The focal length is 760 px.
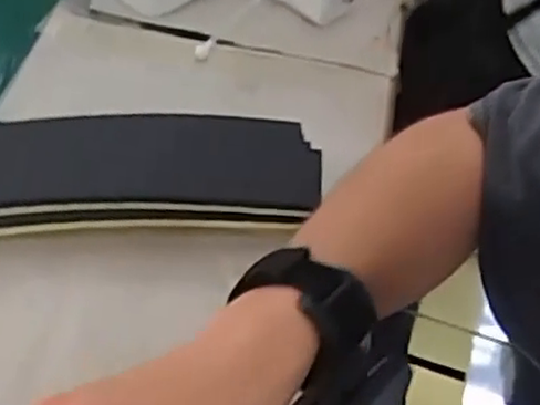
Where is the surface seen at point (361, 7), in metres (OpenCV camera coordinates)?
(0.090, -0.197, 0.782)

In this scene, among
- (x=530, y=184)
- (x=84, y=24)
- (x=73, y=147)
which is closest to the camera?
(x=530, y=184)

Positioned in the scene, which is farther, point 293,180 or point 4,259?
point 293,180

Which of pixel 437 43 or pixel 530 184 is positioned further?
pixel 437 43

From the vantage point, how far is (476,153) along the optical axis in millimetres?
418

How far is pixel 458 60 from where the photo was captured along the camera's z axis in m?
1.16

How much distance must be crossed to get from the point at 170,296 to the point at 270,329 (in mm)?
246

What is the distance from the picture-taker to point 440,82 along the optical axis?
117.8 centimetres

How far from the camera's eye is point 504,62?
1.20 meters

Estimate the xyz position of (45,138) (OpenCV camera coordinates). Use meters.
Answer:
(-0.184, -0.052, 0.609)

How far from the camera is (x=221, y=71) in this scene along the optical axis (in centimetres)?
69.9

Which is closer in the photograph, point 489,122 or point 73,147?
point 489,122

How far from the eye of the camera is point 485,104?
433 millimetres

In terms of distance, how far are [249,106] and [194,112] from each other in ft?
0.16

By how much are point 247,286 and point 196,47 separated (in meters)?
0.43

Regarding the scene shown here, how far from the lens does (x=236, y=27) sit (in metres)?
0.75

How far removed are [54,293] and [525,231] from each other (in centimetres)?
31.5

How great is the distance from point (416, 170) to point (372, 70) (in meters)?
0.35

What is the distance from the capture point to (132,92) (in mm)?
624

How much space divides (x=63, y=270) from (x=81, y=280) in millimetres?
15

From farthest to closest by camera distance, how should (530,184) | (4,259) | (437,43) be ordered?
(437,43) → (4,259) → (530,184)

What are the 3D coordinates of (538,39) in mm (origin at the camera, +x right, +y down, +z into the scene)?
(325, -199, 967)

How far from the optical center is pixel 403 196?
0.41 m
